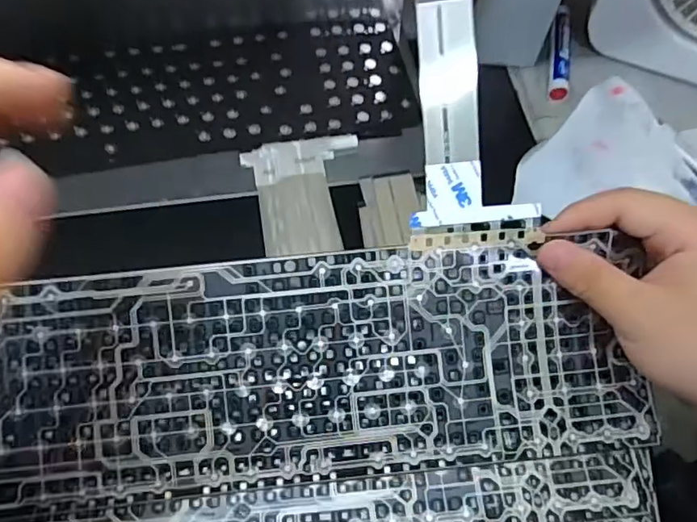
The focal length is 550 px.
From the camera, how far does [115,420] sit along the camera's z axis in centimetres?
26.9

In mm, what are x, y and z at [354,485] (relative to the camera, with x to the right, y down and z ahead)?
(2, 118, 271)

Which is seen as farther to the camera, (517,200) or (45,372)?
(517,200)

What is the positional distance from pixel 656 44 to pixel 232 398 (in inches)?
17.80

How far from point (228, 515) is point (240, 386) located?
6.6 cm

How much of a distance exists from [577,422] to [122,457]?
23.9cm

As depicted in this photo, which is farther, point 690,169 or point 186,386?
point 690,169

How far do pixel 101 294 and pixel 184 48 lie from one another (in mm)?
281

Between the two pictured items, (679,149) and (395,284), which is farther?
(679,149)

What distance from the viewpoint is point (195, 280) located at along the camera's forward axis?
0.923ft

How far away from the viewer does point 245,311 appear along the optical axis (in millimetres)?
282

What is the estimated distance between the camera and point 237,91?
1.500 ft

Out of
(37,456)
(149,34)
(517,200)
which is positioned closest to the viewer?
(37,456)

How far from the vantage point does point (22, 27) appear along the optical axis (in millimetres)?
455

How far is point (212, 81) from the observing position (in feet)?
1.520

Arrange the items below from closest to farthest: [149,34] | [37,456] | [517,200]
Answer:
[37,456]
[517,200]
[149,34]

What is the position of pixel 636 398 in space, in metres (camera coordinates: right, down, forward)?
(0.155, 0.076, 0.292)

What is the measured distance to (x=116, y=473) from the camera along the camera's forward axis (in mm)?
264

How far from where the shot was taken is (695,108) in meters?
0.512

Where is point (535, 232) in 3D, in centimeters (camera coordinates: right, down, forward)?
(9.6, -1.2, 28.9)

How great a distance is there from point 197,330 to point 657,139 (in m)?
0.378

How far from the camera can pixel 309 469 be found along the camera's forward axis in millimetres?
272

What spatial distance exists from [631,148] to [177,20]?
15.12 inches
